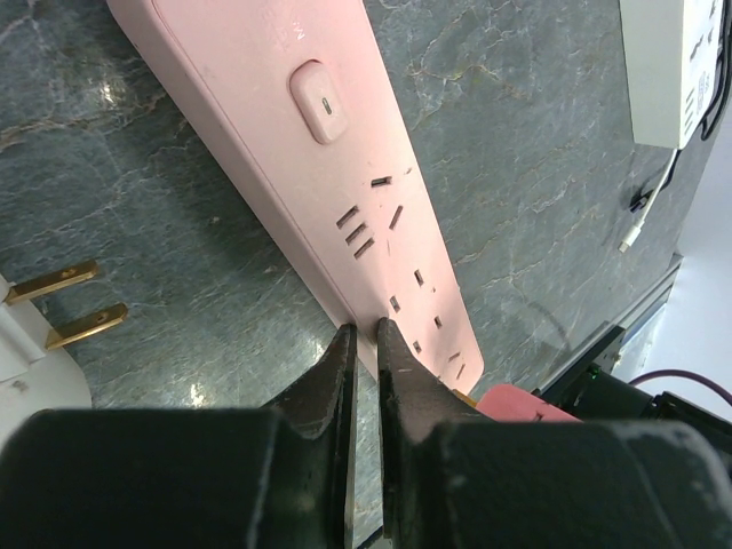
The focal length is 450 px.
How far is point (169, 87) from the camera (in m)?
0.094
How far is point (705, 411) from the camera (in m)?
0.364
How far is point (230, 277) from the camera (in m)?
0.134
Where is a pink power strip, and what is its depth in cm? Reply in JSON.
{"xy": [280, 85], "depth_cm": 9.3}
